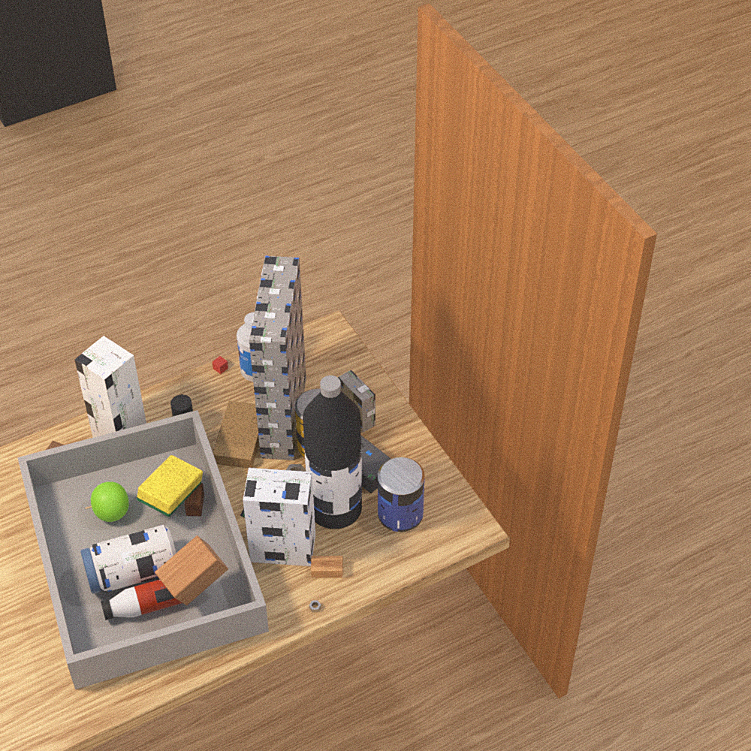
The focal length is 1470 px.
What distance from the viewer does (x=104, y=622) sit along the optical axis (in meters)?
2.26

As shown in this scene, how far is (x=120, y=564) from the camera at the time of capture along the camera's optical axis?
2251 millimetres

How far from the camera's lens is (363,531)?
2376 millimetres

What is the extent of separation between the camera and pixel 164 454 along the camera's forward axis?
8.122 ft

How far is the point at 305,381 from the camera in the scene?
2575 millimetres

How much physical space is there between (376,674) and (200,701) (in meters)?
0.35

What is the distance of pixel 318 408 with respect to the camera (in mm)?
2194

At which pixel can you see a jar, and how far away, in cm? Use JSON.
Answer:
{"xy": [127, 559], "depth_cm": 225.4}

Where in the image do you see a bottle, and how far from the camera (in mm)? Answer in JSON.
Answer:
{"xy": [333, 455], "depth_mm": 2233}

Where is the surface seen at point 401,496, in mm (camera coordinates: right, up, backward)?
(40, -188, -2296)

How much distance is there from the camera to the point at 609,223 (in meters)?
2.03

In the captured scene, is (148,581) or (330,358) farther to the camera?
(330,358)

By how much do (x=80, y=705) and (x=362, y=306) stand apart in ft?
5.35

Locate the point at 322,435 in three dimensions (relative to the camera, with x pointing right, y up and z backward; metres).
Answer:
(-0.079, -0.090, -2.203)

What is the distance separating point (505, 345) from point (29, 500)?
2.699 feet

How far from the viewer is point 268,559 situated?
2326 mm

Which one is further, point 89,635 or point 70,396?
point 70,396

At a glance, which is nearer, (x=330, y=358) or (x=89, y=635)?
(x=89, y=635)

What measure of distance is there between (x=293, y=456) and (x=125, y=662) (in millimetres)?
464
